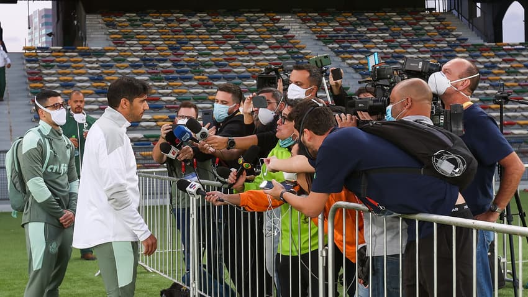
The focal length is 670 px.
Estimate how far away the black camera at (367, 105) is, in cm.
357.0
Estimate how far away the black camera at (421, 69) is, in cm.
391.2
